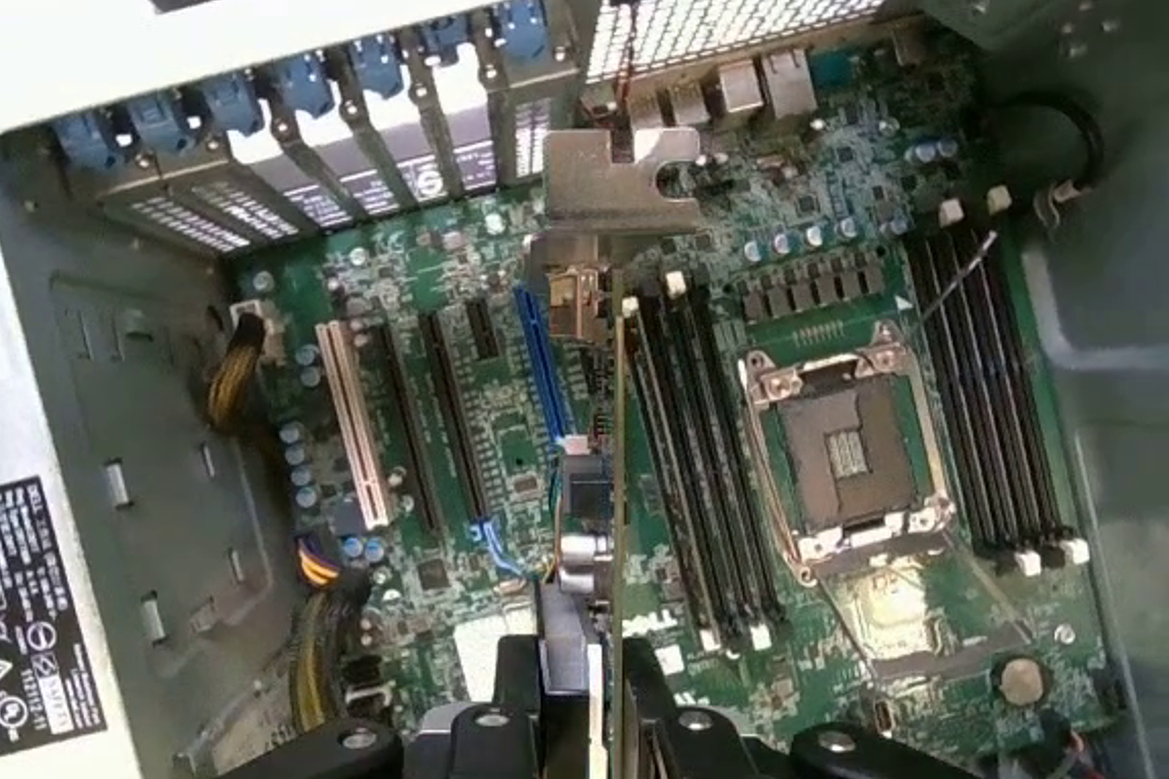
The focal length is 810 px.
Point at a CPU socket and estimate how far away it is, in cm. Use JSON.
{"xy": [845, 439], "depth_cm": 33.6}
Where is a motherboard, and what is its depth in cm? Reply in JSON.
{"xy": [853, 535], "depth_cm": 33.3}
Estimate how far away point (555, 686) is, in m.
0.129
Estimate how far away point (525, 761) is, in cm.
9.5
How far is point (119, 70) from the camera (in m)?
0.184
